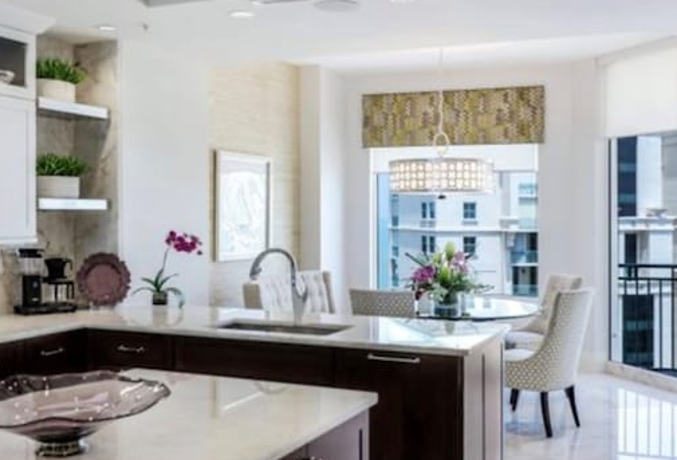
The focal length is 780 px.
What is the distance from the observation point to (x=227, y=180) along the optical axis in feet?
21.6

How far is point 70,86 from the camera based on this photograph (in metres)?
4.77

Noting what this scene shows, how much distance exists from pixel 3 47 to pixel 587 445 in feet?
13.8

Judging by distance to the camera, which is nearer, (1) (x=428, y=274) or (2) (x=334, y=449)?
(2) (x=334, y=449)

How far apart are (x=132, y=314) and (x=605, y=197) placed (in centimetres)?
472

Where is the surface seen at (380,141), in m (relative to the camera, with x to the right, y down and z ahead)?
(0.43, -0.92, 8.11)

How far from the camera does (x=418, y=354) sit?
10.9 ft

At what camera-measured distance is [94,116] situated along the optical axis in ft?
16.1

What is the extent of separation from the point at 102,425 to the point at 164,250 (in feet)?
12.4

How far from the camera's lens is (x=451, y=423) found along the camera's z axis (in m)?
3.27

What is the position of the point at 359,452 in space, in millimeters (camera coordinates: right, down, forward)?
(65, 673, 2363)

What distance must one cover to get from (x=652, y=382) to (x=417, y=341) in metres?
4.26

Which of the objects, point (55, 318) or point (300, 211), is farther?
point (300, 211)

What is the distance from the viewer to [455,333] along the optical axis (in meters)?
3.62

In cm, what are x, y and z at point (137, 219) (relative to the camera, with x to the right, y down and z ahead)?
(-134, -7, 522)

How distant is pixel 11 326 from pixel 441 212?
16.5ft

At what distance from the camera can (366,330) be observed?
3744mm

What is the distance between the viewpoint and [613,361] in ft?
23.9

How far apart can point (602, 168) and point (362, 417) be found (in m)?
5.60

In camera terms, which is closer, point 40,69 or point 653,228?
point 40,69

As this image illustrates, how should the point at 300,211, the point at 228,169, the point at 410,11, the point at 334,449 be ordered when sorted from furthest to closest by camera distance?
1. the point at 300,211
2. the point at 228,169
3. the point at 410,11
4. the point at 334,449

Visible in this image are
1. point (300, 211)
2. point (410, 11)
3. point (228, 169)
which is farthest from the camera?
point (300, 211)

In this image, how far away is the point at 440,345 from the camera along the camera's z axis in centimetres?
330
